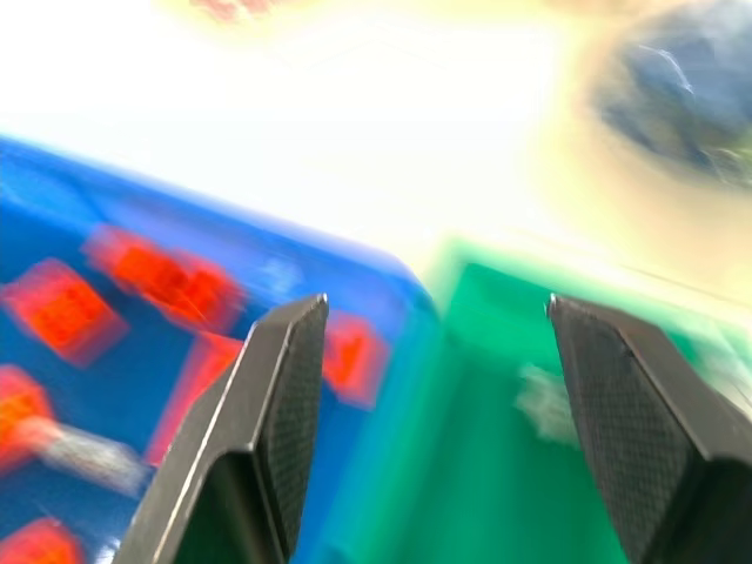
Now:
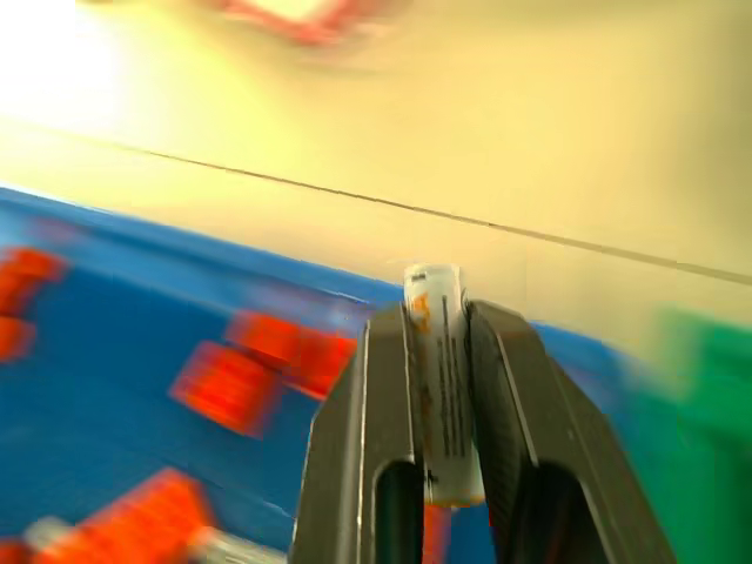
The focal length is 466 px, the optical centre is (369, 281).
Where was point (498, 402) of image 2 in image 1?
on the gripper
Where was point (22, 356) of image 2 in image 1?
out of view
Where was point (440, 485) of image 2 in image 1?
moved
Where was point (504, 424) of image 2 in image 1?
on the gripper
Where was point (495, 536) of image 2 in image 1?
on the gripper
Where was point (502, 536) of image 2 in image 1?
on the gripper
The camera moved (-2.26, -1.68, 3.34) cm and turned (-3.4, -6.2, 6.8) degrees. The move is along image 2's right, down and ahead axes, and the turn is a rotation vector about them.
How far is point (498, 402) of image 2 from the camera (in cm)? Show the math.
In image 1: it moves with the camera, so can't triangulate
Depth by eye ≈ 6.8 cm
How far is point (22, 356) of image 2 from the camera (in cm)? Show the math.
In image 1: out of view, so can't triangulate
Depth by eye ≈ 25.3 cm
